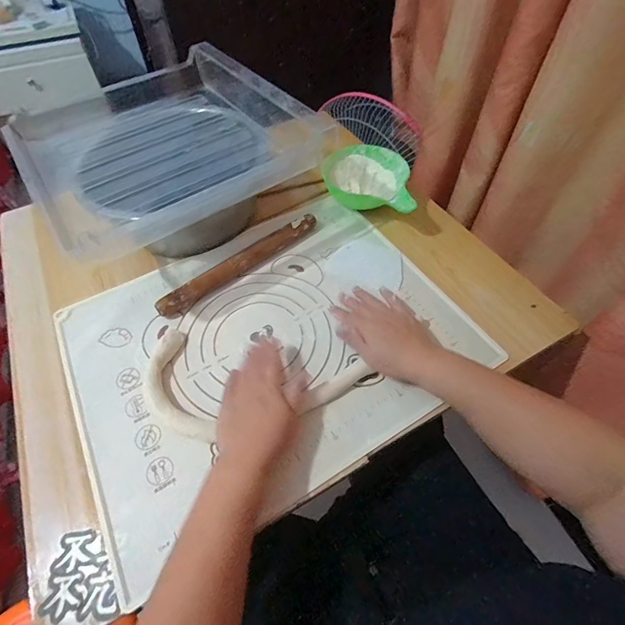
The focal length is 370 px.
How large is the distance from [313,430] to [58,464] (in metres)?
0.29

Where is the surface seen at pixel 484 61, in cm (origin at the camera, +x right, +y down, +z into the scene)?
(28.4, -41.6, 61.6)

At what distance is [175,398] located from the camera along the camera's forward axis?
18.23 inches

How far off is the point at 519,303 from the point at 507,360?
10.2cm

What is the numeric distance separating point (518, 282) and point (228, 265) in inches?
17.13

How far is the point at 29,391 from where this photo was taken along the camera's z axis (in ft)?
1.57

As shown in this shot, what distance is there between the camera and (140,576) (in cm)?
35.8

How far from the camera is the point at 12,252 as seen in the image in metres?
0.62

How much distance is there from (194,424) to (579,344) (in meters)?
0.54

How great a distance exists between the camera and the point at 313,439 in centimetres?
43.0

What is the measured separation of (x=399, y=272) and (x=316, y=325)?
0.521 feet

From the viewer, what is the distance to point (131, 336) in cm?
52.1

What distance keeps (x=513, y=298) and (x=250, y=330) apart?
38.1cm

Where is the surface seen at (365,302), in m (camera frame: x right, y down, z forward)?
(0.074, -0.014, 0.516)

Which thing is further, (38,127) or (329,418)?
(38,127)

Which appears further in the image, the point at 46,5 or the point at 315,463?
the point at 46,5

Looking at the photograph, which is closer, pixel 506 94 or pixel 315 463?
pixel 315 463

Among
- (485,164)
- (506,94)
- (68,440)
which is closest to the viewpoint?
(68,440)

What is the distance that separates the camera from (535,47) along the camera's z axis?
567 mm

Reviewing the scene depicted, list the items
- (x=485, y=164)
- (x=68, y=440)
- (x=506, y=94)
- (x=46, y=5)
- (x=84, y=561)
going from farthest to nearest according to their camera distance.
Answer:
(x=46, y=5), (x=485, y=164), (x=506, y=94), (x=68, y=440), (x=84, y=561)

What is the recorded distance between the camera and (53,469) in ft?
1.38

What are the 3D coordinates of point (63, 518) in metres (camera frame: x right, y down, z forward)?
(-0.263, 0.218, 0.392)

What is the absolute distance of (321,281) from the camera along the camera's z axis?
56.8 centimetres
